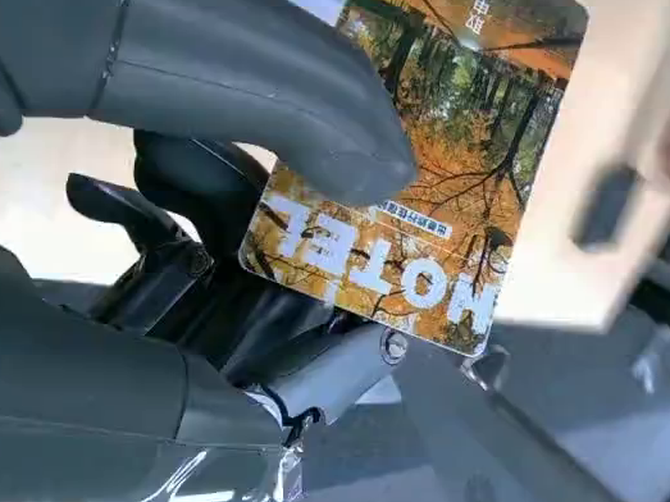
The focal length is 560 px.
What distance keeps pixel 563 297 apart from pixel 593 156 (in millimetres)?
150

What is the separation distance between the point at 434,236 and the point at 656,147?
45.9 centimetres

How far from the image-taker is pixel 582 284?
0.539m

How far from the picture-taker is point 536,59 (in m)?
0.124

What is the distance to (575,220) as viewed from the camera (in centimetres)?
47.7

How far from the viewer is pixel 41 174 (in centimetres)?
21.6

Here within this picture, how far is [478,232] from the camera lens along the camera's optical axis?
0.412 feet

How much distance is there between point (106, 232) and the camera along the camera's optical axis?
0.784 ft

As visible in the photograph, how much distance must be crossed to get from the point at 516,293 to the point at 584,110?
0.163 m

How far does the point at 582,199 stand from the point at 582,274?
0.313ft

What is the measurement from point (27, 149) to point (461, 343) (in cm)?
17.6

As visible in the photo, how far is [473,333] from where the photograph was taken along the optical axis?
0.128 m

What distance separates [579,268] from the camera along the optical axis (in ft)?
1.703

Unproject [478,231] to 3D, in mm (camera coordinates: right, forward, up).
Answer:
(33, 126, 5)

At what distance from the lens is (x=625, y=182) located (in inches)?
18.24

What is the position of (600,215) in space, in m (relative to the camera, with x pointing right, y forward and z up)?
(0.230, 0.469, 0.031)

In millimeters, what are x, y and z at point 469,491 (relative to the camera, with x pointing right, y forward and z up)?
(339, 1387, -603)

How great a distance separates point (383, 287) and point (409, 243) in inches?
0.44
